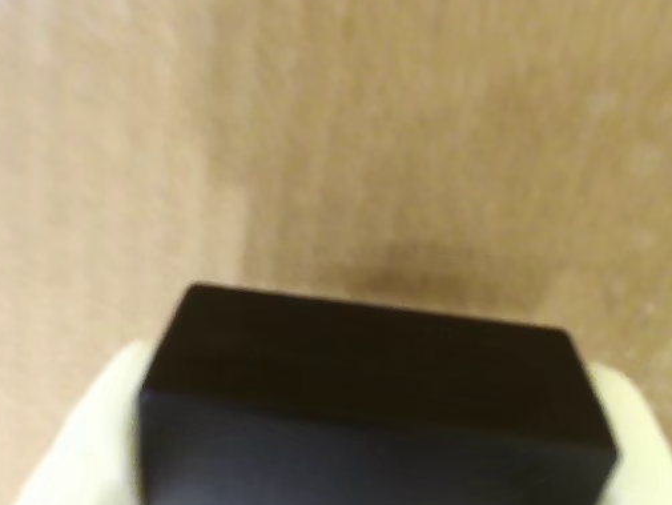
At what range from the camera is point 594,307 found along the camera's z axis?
0.441 ft

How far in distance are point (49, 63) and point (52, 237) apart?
0.021 meters

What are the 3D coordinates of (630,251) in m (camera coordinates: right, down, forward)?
(0.034, 0.000, 0.131)

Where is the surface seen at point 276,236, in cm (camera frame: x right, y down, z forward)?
(-0.7, -0.2, 13.0)

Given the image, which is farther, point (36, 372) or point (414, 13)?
point (36, 372)

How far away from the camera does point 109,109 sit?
4.87 inches

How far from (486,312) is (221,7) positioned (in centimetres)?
4.7

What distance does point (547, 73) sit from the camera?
4.68 inches

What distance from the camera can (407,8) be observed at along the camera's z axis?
0.380ft

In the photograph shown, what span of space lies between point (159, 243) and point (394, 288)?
0.092 ft

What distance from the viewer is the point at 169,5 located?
11.8 cm

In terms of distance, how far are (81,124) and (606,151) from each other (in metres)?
0.058

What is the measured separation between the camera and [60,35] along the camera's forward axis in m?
0.120

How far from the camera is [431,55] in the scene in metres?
0.118

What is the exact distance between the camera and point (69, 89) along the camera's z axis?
0.123 metres

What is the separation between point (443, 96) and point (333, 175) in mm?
15

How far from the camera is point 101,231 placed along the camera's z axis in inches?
5.12

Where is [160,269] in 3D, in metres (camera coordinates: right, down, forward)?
(-0.021, 0.002, 0.132)
